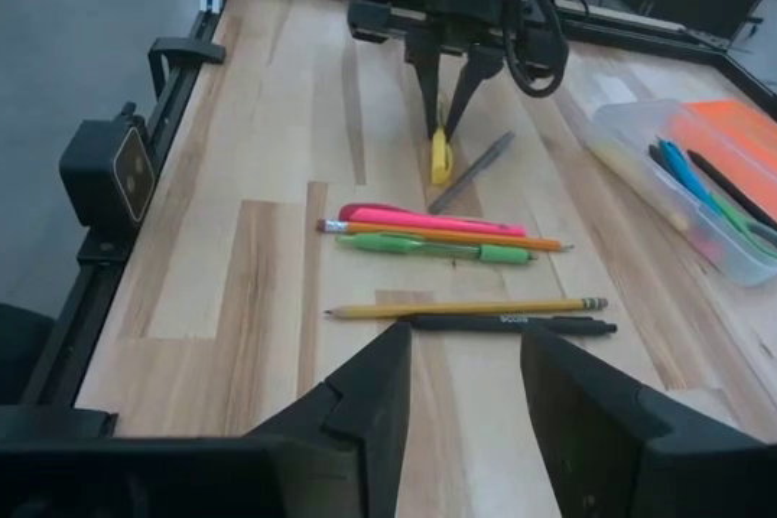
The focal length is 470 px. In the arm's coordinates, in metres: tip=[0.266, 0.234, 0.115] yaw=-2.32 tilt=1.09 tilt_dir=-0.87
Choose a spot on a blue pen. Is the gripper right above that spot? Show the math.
Blue pen: at (673, 156)
Going straight down, the gripper lands at: (378, 500)
Gap right in the image ≈ 0.272 m
Gap up in the image ≈ 0.326 m
Image right, in the arm's axes = (cos(yaw), sin(yaw)) = (cos(-2.32), sin(-2.32)) = (-0.681, -0.732)
Image up, in the arm's axes = (-sin(yaw), cos(yaw)) = (0.732, -0.681)
Move = gap right · image right + gap up · image up = 0.272 · (-0.681, -0.732) + 0.326 · (0.732, -0.681) = (0.053, -0.421) m
Target = tip + move = (0.266, 0.234) + (0.053, -0.421) = (0.319, -0.187) m
Length of the move = √(0.053² + (-0.421)²) = 0.424 m
Lined up (within 0.02 m)? 0.424 ≥ 0.02, so no
